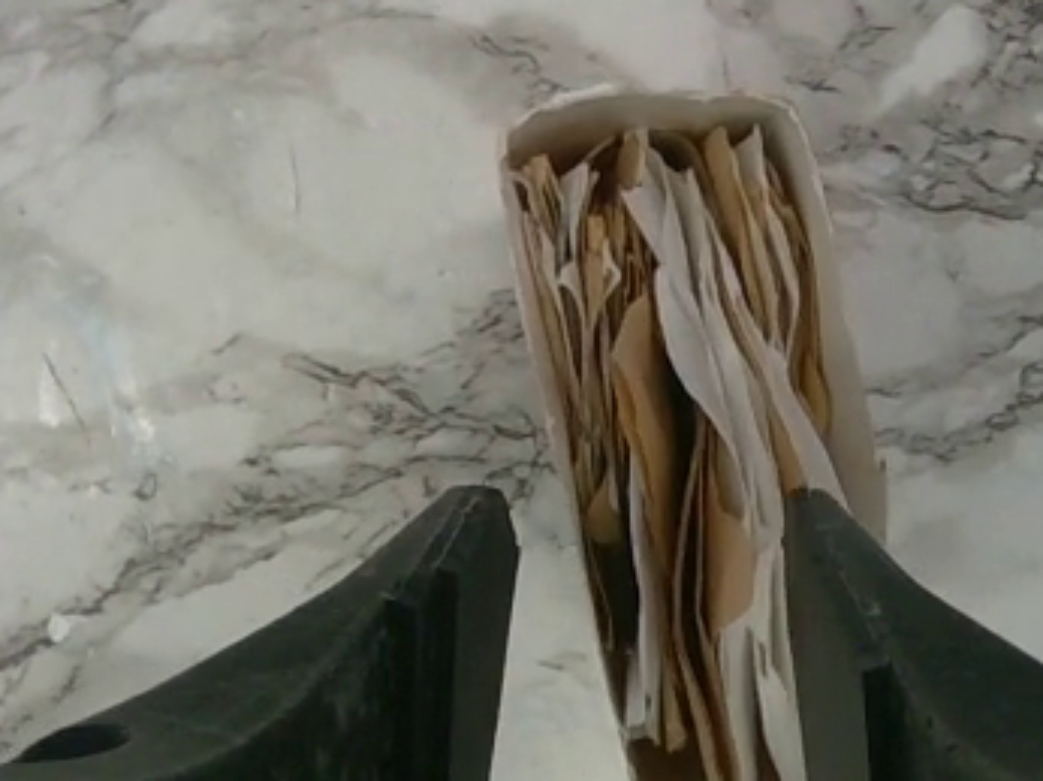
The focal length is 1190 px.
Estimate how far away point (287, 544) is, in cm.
32.8
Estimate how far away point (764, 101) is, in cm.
22.4
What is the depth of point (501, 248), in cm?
33.6
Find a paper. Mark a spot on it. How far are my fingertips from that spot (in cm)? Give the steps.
Where the fingertips would meet: pixel (641, 516), depth ≈ 14.9 cm
Paper: pixel (673, 290), depth ≈ 20.9 cm
Forward = object depth − fingertip depth = 20.9 − 14.9 = 6.0 cm
Right of the fingertips ≈ 0.3 cm
Down from the fingertips ≈ -3.2 cm
Total distance = √(forward² + right² + down²) = √(6.0² + 0.3² + (-3.2)²) = 6.8 cm
